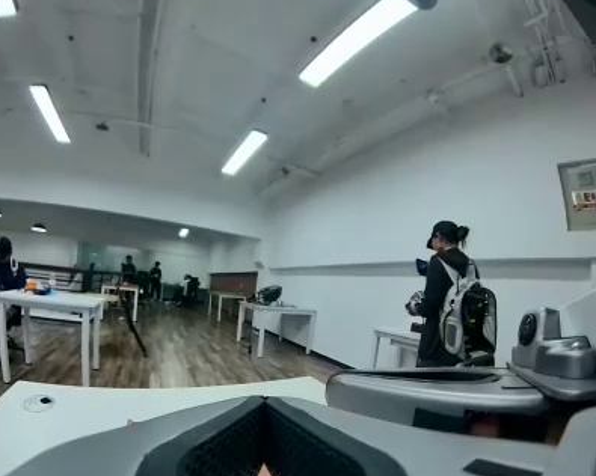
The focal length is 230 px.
- camera-to-surface at (270, 95) distance: 2.75 metres
- direct distance the surface at (270, 95)–the surface at (301, 329): 3.53 metres
- the surface at (113, 386) camera depth: 1.25 metres
- the surface at (64, 383) depth (from camera): 1.01 metres
- the surface at (314, 335) compared to the surface at (234, 219), nearer: The surface at (314, 335)
- the surface at (310, 183) distance from viewpoint: 4.22 metres
